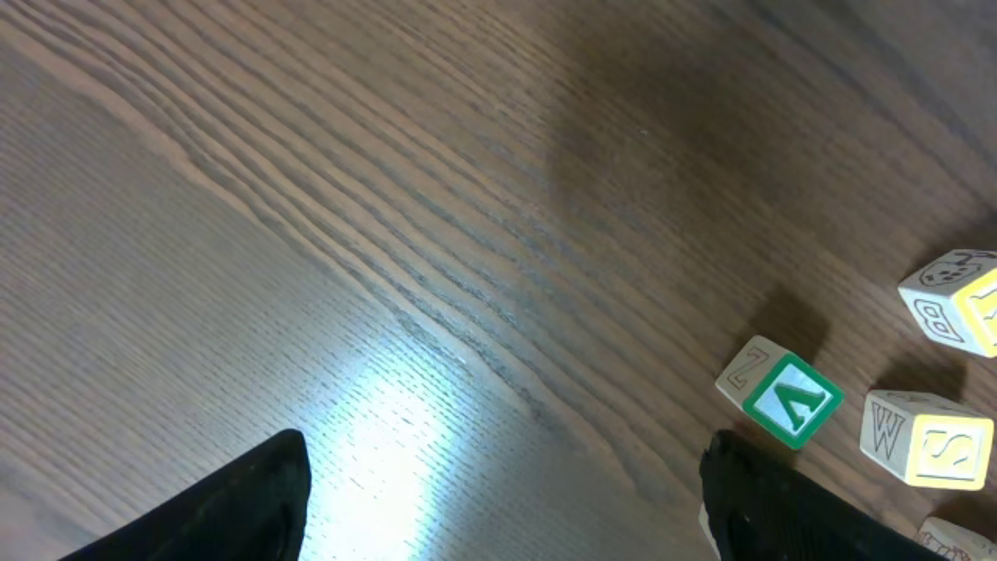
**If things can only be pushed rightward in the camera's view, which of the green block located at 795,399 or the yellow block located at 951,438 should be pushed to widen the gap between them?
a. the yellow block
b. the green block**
a.

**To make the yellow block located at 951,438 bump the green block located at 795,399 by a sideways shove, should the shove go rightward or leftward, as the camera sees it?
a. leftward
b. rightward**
a.

